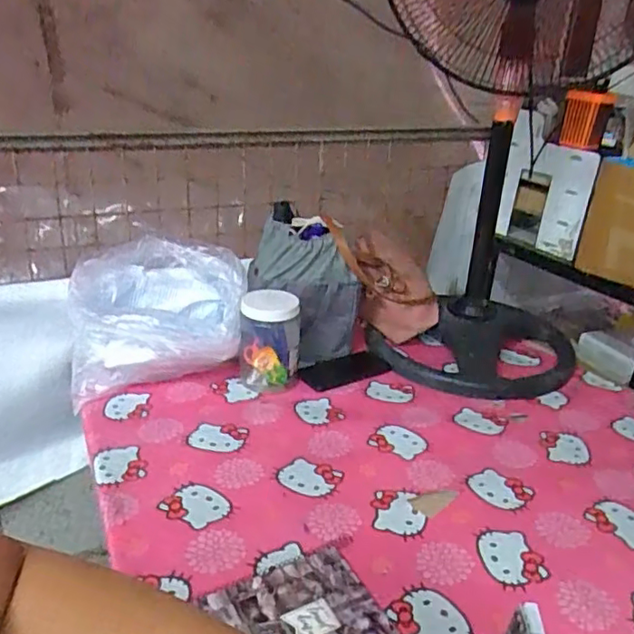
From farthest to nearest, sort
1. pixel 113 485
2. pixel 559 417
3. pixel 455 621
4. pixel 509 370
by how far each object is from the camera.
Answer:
pixel 509 370, pixel 559 417, pixel 113 485, pixel 455 621

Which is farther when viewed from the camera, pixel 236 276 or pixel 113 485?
pixel 236 276

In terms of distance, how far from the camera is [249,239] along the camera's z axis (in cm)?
109.7

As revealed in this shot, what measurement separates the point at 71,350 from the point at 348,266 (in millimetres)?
508

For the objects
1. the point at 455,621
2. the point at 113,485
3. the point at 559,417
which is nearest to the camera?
the point at 455,621

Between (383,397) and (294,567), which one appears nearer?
(294,567)

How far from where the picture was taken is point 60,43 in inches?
45.61

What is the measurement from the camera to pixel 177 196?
1.06 metres

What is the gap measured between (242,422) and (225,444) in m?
0.06

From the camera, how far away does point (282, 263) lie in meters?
1.05

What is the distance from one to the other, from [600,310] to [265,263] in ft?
3.29

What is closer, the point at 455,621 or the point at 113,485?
the point at 455,621

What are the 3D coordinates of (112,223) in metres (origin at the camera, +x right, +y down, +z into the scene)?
(-0.354, -0.162, 1.029)

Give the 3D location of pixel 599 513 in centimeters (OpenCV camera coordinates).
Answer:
(36.5, 25.4, 76.9)

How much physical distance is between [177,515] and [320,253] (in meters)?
0.51

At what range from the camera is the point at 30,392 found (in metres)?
1.05

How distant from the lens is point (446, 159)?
4.239ft

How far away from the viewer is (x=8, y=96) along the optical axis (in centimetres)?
112.0

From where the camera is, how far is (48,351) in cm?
103.4

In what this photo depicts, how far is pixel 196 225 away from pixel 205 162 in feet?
0.38

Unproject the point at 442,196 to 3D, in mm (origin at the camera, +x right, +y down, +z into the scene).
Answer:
(279, -267, 1320)

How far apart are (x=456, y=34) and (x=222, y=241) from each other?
0.52 m

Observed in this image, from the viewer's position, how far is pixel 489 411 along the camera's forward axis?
3.201ft
